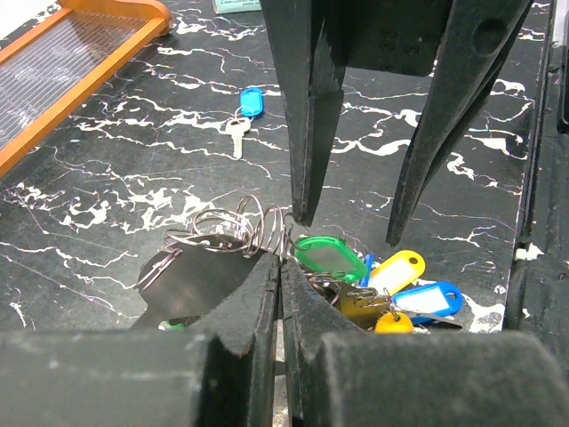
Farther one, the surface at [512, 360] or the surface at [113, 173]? the surface at [113, 173]
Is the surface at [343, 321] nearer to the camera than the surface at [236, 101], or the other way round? the surface at [343, 321]
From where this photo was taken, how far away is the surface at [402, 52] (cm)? 16.0 cm
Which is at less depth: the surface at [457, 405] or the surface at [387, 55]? the surface at [457, 405]
